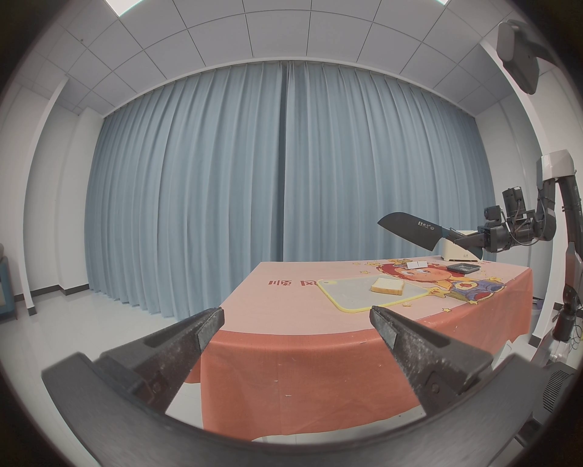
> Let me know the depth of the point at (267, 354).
17 centimetres.
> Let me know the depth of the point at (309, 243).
125 centimetres.
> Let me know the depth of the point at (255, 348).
17 centimetres.
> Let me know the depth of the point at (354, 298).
32 centimetres.
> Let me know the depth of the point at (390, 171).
125 centimetres.
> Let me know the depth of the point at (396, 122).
124 centimetres.
